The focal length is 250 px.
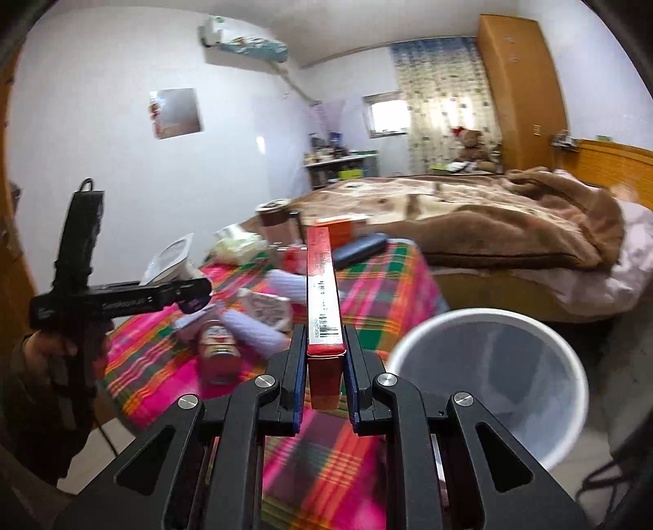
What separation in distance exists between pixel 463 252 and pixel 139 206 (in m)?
1.633

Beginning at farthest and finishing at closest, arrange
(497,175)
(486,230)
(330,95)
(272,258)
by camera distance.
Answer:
(330,95)
(497,175)
(486,230)
(272,258)

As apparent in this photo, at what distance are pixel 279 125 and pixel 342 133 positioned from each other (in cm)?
83.6

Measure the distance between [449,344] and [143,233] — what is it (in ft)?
5.268

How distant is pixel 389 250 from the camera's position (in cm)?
52.1

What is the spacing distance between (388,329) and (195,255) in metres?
1.623

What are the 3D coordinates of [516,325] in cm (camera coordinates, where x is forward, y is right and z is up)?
(25.2, 25.9, -7.2)

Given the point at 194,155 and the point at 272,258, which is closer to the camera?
the point at 272,258

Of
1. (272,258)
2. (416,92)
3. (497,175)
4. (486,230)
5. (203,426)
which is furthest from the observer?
(416,92)

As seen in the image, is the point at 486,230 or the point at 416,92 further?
the point at 416,92

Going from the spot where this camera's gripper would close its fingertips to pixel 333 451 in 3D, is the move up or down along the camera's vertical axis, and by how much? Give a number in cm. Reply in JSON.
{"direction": "down", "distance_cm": 12.0}

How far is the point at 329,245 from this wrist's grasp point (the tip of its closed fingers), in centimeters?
6.1

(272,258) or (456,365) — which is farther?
(272,258)

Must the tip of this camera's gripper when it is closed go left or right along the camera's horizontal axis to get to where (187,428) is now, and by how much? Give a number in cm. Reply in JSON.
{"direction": "left", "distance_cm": 3.9}

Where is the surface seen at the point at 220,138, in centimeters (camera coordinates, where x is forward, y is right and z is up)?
(165.4, -76.9, 102.6)

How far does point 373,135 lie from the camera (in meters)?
2.560

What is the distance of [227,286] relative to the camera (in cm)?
52.7

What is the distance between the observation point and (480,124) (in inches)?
72.74

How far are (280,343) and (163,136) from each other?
167.4 cm

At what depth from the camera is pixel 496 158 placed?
6.268 feet

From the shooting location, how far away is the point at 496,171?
76.95 inches

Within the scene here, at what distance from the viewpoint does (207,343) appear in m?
0.275

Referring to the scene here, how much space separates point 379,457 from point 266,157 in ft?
7.717

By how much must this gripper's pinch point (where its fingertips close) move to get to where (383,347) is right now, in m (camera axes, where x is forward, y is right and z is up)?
(0.154, 0.074, -0.055)

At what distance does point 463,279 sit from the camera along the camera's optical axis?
24.67 inches

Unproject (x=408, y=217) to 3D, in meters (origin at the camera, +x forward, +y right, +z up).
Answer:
(0.967, 0.359, 0.215)

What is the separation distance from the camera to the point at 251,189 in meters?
2.005
